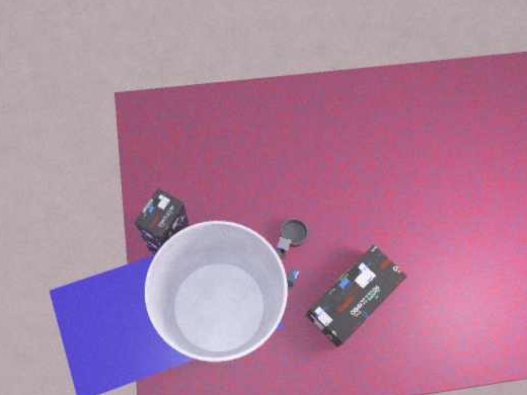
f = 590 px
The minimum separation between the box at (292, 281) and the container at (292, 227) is 6 cm.
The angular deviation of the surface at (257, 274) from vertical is 15°.
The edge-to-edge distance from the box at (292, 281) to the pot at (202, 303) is 3 cm.
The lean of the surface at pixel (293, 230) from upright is 90°.
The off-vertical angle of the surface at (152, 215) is 90°.
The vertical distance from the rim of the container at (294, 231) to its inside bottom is 2 cm.
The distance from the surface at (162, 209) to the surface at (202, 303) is 23 cm.
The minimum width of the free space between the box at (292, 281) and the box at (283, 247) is 3 cm.
